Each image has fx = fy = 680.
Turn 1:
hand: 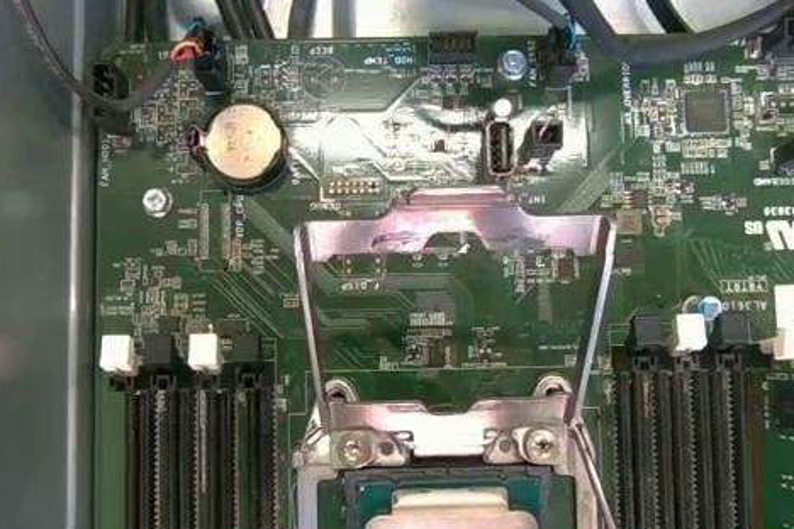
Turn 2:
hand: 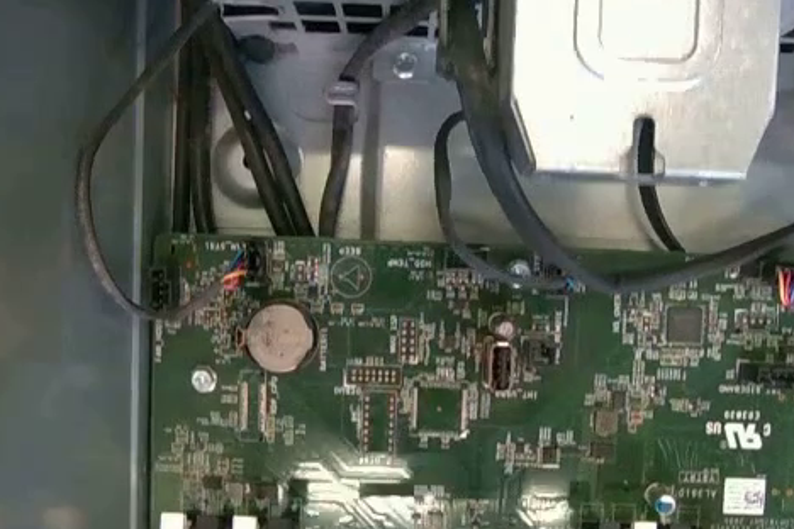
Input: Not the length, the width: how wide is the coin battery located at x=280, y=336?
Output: Around 0.020 m across.
